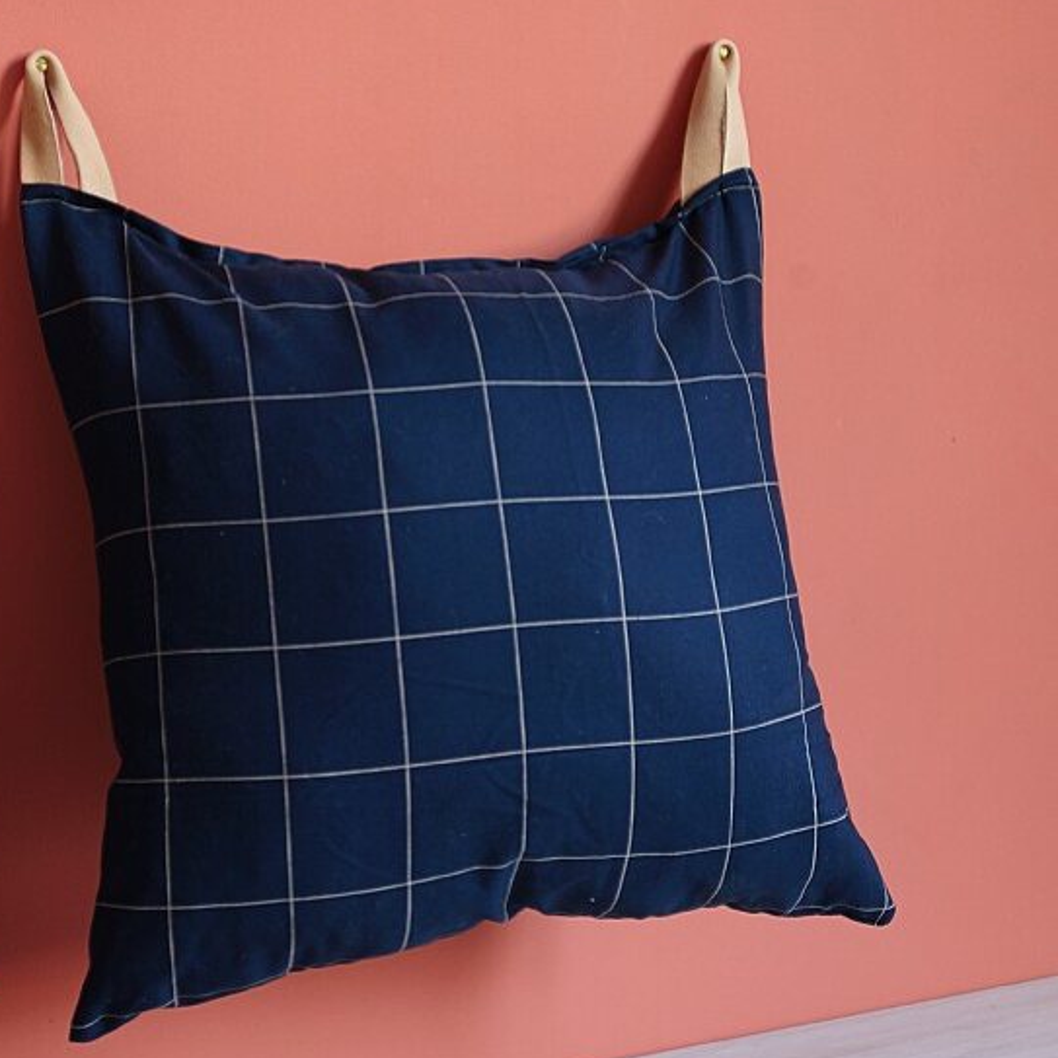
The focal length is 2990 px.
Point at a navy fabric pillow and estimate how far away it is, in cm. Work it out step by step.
Location: (437, 597)
Opposite edges: (26, 236), (873, 922)
Size in pixels = √((873 − 26)² + (922 − 236)²) = 1090 px
Physical size ≈ 69.0 cm
Distance = focal length × physical size / size in pixels = 2990 × 69.0 / 1090 = 189.3 cm
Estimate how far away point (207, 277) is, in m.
1.935
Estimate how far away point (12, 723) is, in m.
1.994
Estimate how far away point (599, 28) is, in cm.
211.6
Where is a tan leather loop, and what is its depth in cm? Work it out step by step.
Location: (716, 121)
Opposite edges: (688, 199), (729, 37)
Size in pixels = √((729 − 688)² + (199 − 37)²) = 167 px
Physical size ≈ 11.8 cm
Distance = focal length × physical size / size in pixels = 2990 × 11.8 / 167 = 211.3 cm
